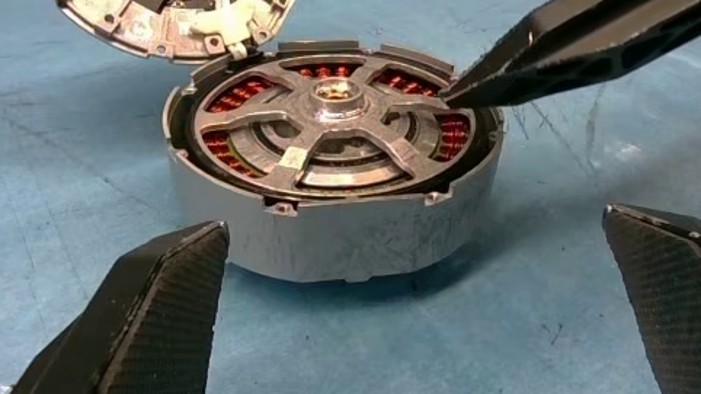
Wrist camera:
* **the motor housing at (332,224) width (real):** 83 millimeters
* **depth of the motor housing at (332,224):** 133 millimeters
